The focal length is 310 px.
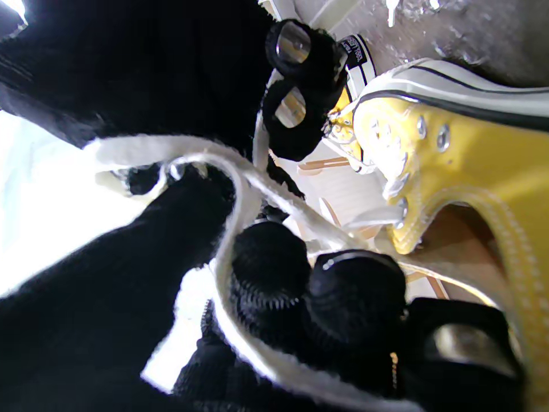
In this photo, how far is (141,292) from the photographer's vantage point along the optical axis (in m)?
0.064

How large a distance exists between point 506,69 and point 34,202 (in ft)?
2.975

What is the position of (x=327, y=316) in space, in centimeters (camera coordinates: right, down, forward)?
(1.1, 2.4, 6.6)

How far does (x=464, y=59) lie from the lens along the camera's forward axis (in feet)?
0.538

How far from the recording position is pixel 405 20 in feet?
0.752

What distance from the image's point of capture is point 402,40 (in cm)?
24.8

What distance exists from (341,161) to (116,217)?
1.551 ft

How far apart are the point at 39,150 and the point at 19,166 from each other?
0.066 meters

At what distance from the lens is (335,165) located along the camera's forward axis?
568 millimetres

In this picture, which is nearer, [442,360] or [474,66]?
[442,360]

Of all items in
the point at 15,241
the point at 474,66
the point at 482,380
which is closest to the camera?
the point at 482,380

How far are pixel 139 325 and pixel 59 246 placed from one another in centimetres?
75.6

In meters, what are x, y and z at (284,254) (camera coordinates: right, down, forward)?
(0.003, 0.012, 0.078)

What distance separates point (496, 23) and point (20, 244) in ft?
2.936

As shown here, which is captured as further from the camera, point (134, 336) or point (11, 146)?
point (11, 146)

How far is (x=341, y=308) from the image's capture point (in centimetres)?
6.4

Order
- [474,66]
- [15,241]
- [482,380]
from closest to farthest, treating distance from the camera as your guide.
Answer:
1. [482,380]
2. [474,66]
3. [15,241]

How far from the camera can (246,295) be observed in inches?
2.92

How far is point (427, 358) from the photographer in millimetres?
60

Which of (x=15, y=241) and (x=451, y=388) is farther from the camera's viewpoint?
(x=15, y=241)

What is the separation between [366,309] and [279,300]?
2.0 cm

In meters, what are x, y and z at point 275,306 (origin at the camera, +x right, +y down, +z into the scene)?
(0.000, 0.024, 0.072)

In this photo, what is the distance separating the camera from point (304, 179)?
57.0 centimetres
